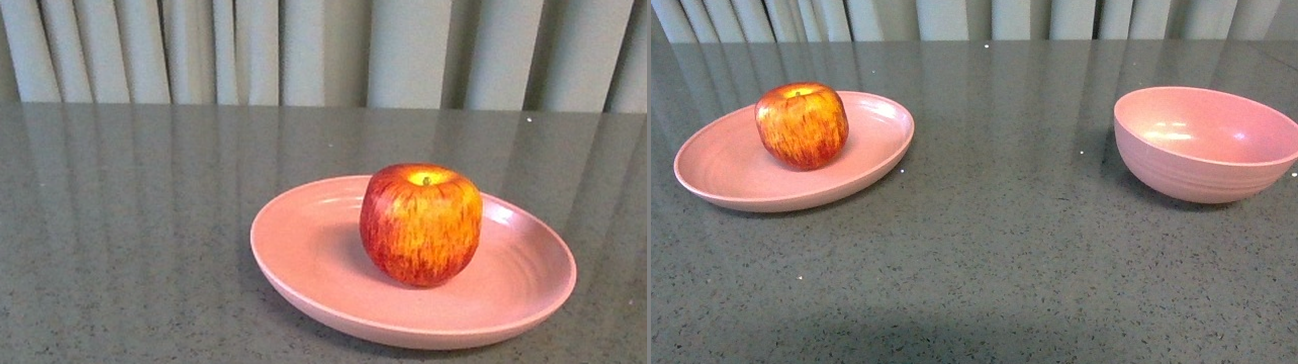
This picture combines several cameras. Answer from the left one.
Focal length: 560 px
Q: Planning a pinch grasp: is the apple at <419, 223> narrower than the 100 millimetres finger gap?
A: yes
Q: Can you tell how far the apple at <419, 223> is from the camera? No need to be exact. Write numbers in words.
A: three hundred three millimetres
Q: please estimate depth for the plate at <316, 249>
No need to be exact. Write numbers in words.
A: three hundred seventy-four millimetres
